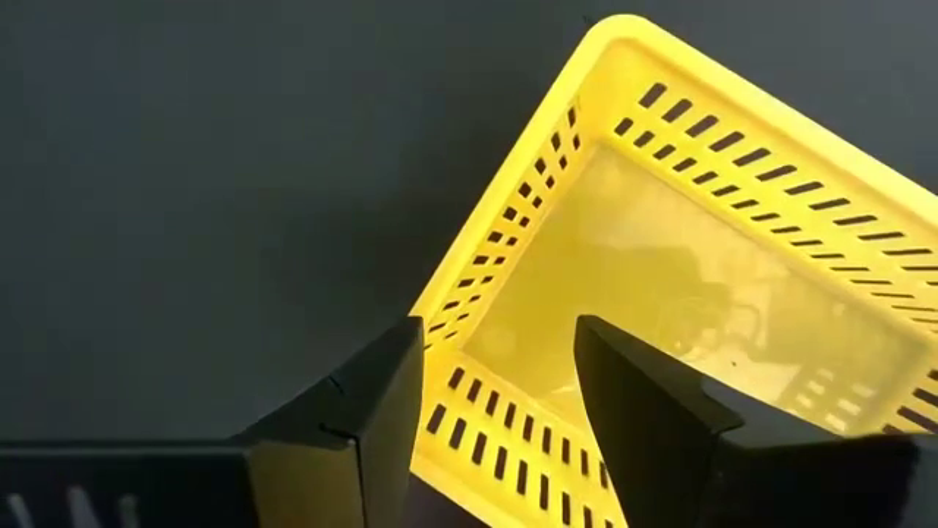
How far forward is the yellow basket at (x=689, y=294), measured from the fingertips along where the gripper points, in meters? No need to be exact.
0.06 meters.
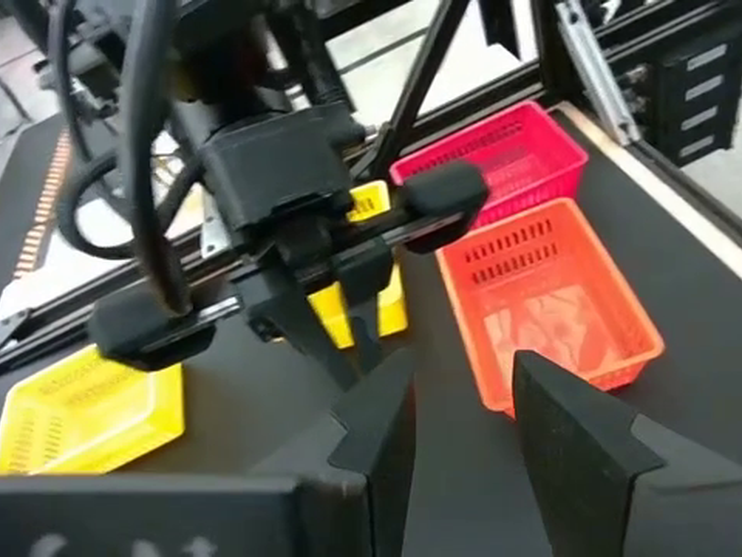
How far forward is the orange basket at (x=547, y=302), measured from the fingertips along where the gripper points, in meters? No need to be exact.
0.28 meters.
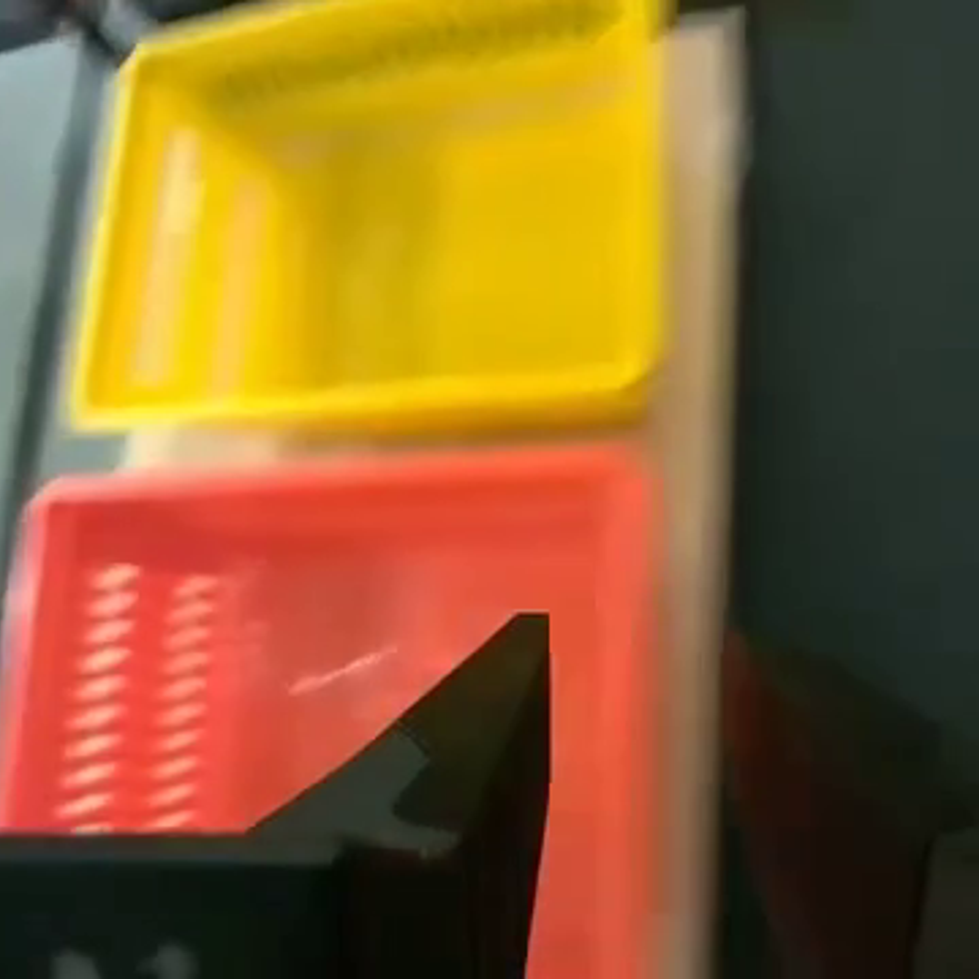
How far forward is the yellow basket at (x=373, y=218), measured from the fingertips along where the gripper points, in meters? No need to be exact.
0.21 meters.
